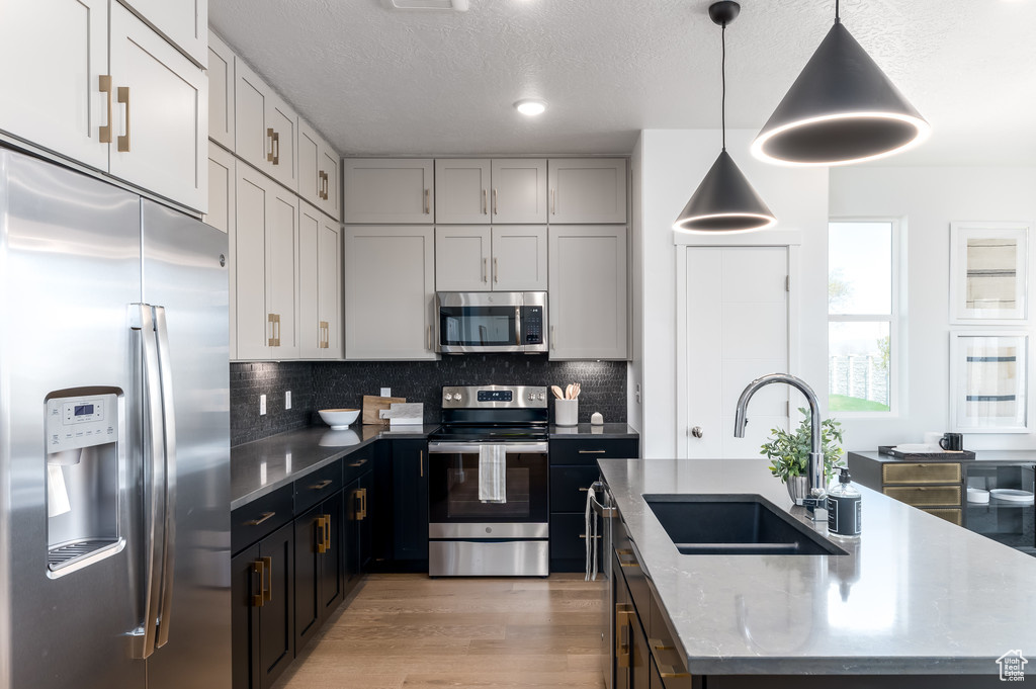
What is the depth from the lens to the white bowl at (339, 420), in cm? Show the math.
Edge pixels: (318, 412), (360, 412)
True span across the line of sight ≈ 26.9 cm
Span in pixels = 360 - 318 = 42 px
Focal length ≈ 640 px
Distance = focal length × true span / span in pixels = 640 × 26.9 / 42 = 409.9 cm
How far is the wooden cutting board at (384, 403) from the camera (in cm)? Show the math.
Edge pixels: (362, 400), (405, 400)
True span across the line of sight ≈ 29.2 cm
Span in pixels = 405 - 362 = 43 px
Distance = focal length × true span / span in pixels = 640 × 29.2 / 43 = 434.6 cm
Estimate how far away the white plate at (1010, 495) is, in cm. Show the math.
Edge pixels: (989, 494), (1035, 497)
True span across the line of sight ≈ 28.6 cm
Span in pixels = √((1035 - 989)² + (497 - 494)²) = 46 px
Distance = focal length × true span / span in pixels = 640 × 28.6 / 46 = 397.9 cm
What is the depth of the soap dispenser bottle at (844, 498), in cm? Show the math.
Edge pixels: (844, 467), (844, 536)
True span across the line of sight ≈ 16.9 cm
Span in pixels = 536 - 467 = 69 px
Distance = focal length × true span / span in pixels = 640 × 16.9 / 69 = 156.8 cm
